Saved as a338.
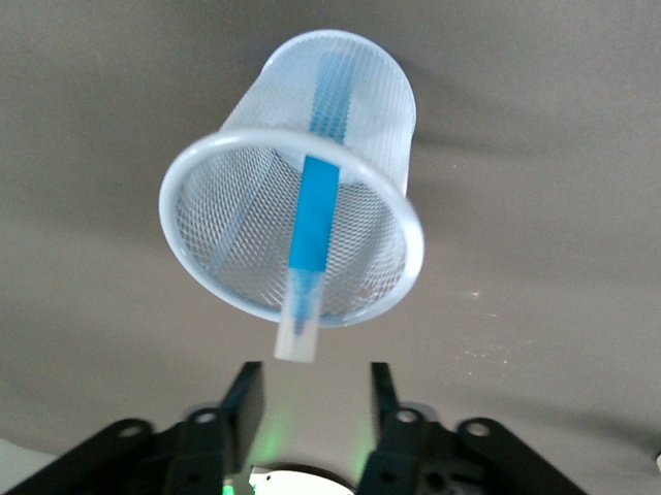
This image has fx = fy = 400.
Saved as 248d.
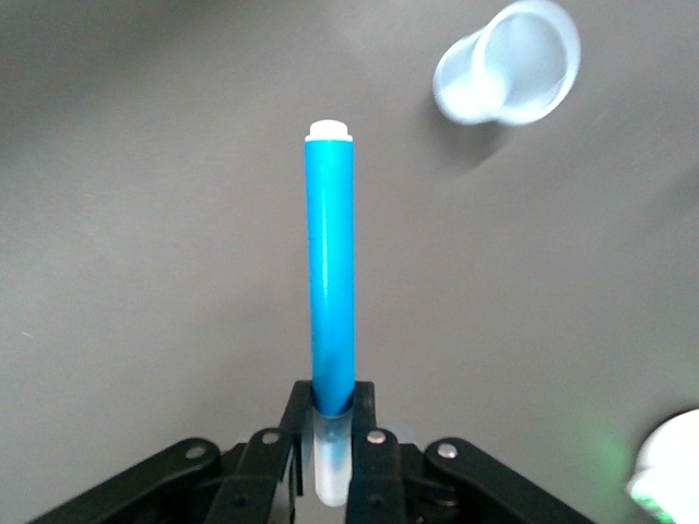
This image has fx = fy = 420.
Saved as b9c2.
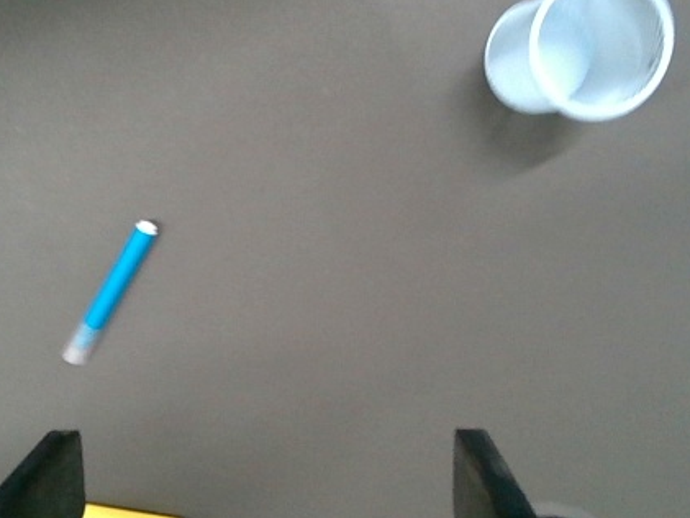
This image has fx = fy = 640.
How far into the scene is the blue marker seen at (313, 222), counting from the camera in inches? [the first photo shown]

The blue marker seen at (313, 222) sits 6.1 inches from the camera.

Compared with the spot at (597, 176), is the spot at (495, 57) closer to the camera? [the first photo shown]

Yes.

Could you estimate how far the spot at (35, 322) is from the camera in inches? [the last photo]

The distance from the camera to the spot at (35, 322) is 19.9 inches.

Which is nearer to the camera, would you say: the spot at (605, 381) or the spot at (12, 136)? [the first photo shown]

Checking the spot at (605, 381) against the spot at (12, 136), the one with less depth is the spot at (12, 136).

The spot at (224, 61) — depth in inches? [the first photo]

Measured from the camera, the spot at (224, 61) is 7.8 inches away.

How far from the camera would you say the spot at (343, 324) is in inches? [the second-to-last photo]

Relative to the camera, the spot at (343, 324) sits at a depth of 5.6 inches.

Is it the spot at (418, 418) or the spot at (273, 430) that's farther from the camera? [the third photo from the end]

Seen from the camera, of the spot at (418, 418) and the spot at (273, 430) the further one is the spot at (273, 430).

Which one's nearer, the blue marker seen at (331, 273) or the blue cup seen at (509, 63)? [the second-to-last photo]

The blue marker seen at (331, 273) and the blue cup seen at (509, 63) differ in depth, and the closer of them is the blue marker.

